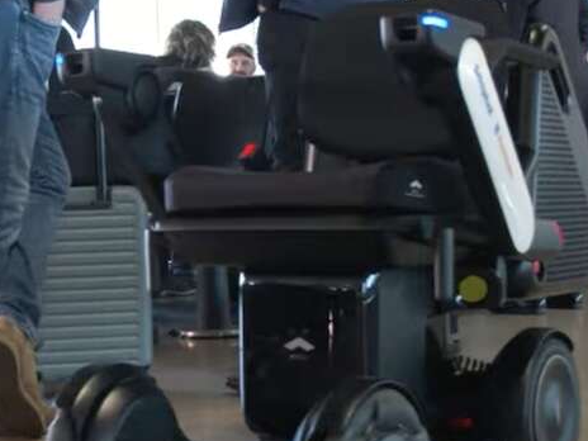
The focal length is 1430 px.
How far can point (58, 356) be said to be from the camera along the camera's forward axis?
11.7ft

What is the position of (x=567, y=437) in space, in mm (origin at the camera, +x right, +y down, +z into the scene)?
(434, 347, 2305)

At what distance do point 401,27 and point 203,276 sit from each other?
307 cm

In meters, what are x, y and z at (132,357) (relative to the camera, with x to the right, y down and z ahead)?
(-0.42, 0.36, 3.66)

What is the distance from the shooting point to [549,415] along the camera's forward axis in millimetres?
2254

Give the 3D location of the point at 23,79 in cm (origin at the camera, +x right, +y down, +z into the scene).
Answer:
(-53, -28, 278)

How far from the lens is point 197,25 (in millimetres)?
5927

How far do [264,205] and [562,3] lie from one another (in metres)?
3.36

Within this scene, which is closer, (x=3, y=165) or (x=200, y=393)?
(x=3, y=165)

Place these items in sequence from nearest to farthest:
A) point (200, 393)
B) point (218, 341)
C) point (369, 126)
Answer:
point (369, 126) → point (200, 393) → point (218, 341)

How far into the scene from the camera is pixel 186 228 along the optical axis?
2174 millimetres

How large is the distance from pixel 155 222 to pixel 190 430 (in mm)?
600

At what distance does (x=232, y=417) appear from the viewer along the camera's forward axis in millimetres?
3041

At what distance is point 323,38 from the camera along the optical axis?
2435mm

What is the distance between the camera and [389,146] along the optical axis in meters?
2.39

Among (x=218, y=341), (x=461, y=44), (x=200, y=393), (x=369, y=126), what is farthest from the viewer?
(x=218, y=341)

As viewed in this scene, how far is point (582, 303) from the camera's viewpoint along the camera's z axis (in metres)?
5.65

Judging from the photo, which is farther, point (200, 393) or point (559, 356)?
point (200, 393)

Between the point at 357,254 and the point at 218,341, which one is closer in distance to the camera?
the point at 357,254

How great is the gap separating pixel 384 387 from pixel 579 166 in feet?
2.74

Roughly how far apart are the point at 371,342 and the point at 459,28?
48cm

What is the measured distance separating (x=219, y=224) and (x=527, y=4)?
10.8 feet

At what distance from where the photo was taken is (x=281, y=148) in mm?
3137
